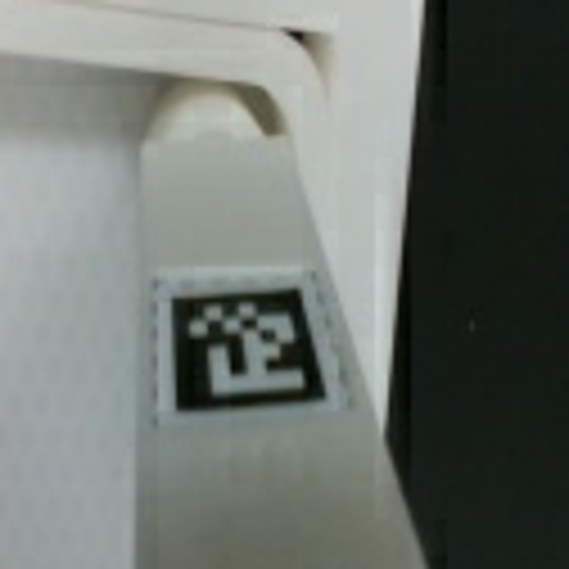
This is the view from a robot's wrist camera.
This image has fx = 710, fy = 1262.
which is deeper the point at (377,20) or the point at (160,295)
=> The point at (377,20) is deeper.
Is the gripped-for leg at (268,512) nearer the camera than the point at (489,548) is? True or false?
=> true
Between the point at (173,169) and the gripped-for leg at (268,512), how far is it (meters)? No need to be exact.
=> Close to 0.07 metres.
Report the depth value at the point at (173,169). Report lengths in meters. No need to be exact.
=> It's roughly 0.15 metres from the lens.
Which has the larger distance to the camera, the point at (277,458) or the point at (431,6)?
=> The point at (431,6).
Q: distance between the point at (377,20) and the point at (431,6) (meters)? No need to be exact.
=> approx 0.04 metres
